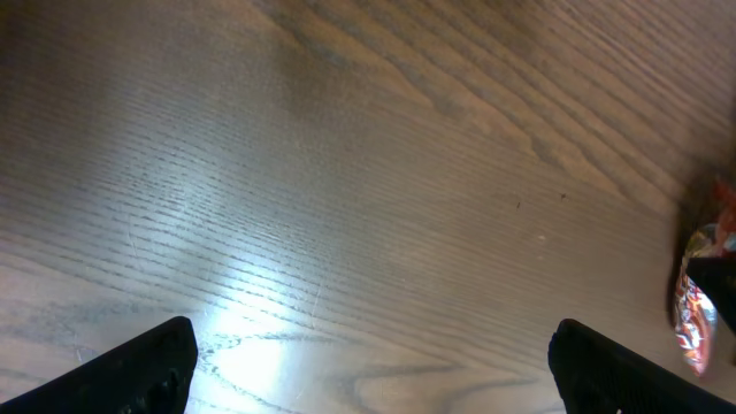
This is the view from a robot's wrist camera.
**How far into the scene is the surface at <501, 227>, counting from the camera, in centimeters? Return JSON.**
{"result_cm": 28.2}

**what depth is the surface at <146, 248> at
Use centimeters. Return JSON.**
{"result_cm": 23.1}

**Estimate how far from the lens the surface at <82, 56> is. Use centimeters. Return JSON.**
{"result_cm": 19.3}

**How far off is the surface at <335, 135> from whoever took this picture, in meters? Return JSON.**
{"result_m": 0.234}

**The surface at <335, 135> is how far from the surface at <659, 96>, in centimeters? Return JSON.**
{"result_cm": 24.4}

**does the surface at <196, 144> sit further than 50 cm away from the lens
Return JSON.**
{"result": false}

